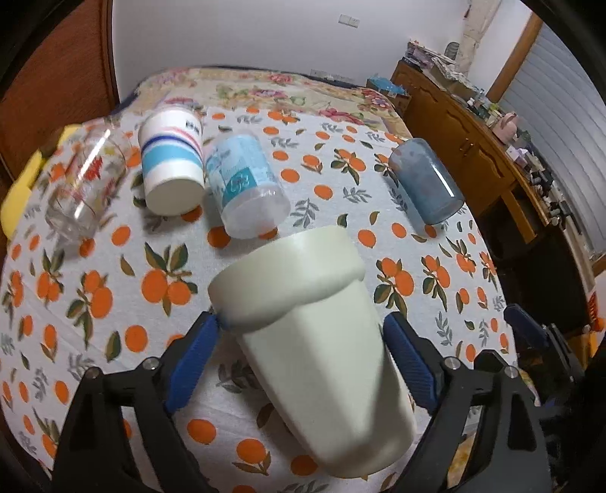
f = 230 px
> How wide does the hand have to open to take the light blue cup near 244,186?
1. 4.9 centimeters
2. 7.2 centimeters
1
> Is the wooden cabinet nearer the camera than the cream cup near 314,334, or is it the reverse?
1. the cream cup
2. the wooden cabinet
1
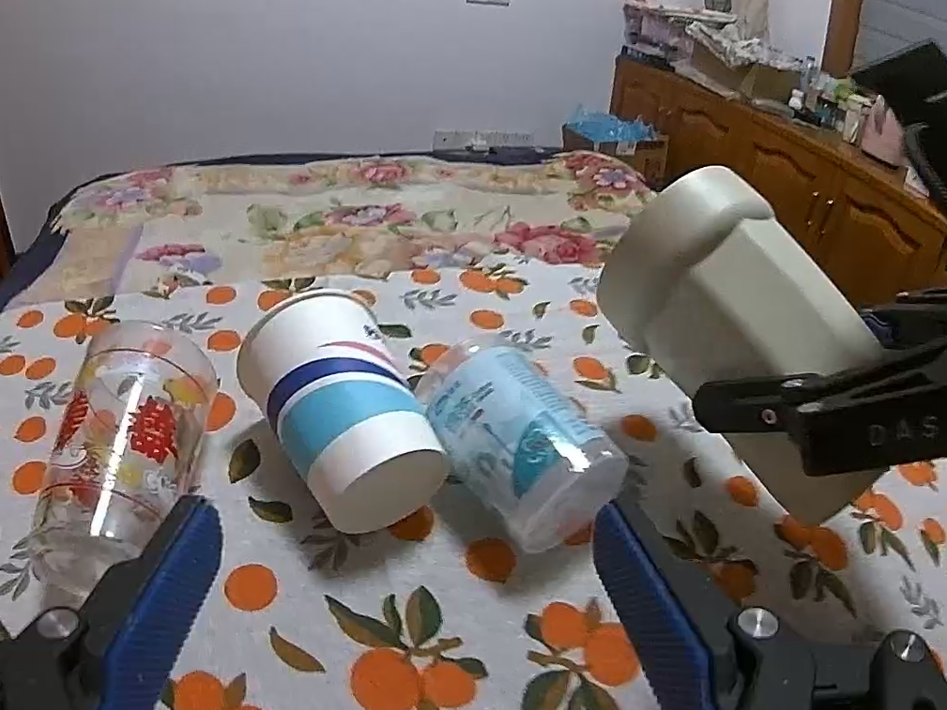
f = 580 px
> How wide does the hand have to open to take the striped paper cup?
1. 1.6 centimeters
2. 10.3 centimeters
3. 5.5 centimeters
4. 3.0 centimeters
3
